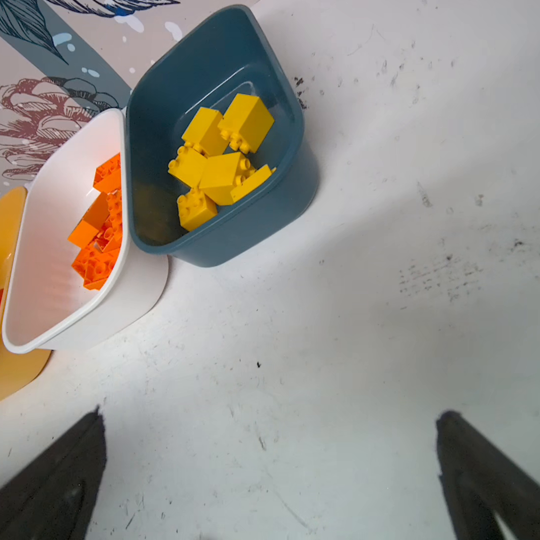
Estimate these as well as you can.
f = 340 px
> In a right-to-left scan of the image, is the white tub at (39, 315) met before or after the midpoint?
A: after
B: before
A: after
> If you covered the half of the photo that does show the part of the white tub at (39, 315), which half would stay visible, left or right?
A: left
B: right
B: right
